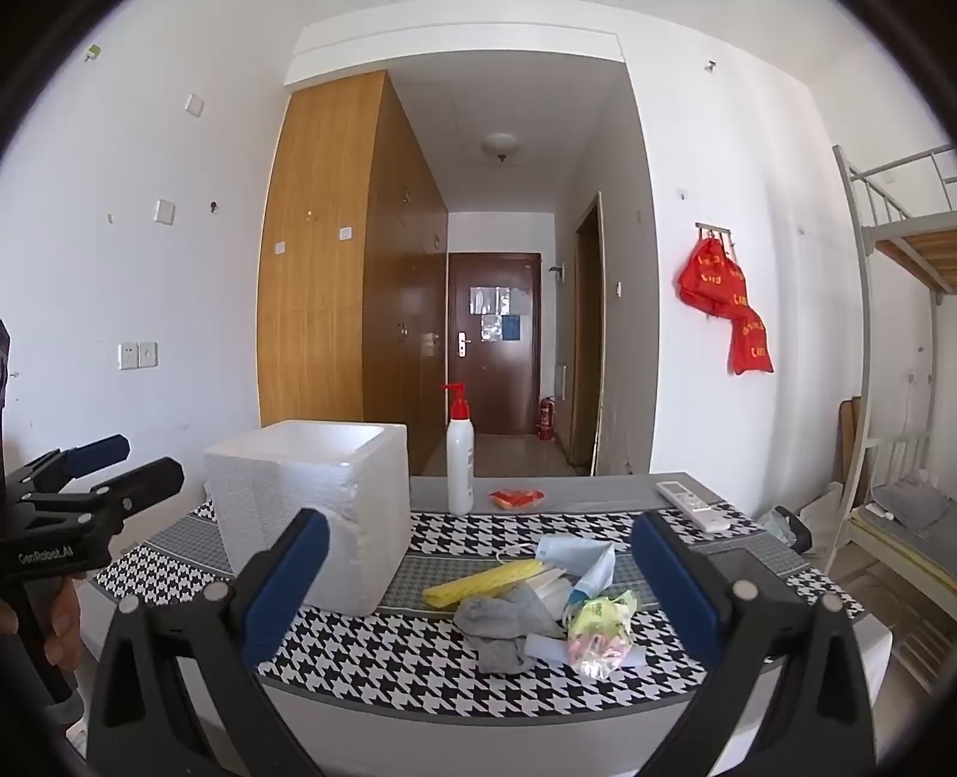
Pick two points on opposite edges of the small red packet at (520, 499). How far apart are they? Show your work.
Actual span ≈ 7.9 cm
Edges: (491, 499), (541, 499)
Span in pixels = 541 - 491 = 50 px
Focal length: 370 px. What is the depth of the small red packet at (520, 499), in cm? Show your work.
Depth = focal length · actual span / span in pixels = 370 · 7.9 / 50 = 58.5 cm
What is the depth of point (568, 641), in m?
0.250
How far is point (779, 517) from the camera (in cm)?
125.5
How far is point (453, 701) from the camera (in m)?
0.209
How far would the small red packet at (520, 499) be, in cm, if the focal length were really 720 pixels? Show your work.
Depth = focal length · actual span / span in pixels = 720 · 7.9 / 50 = 113.8 cm
